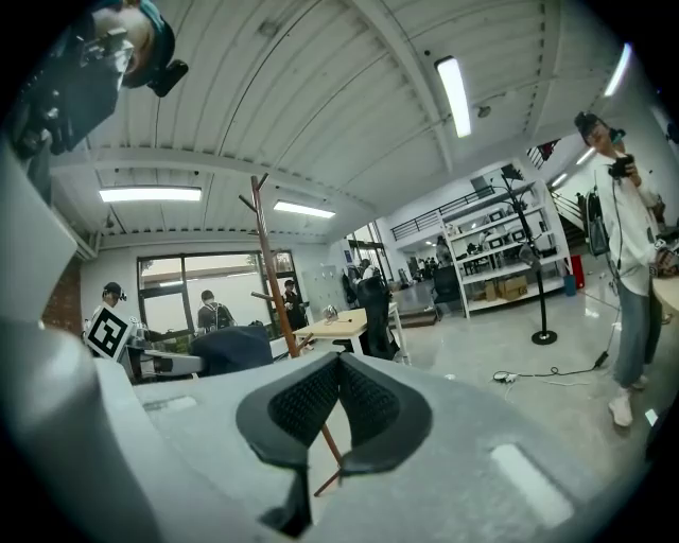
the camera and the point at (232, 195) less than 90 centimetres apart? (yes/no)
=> no
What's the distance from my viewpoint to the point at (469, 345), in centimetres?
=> It's about 157.3 centimetres away.
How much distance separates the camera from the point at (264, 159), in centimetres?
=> The camera is 160.9 centimetres from the point at (264, 159).
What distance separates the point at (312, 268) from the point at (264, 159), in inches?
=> approx 101.0 inches
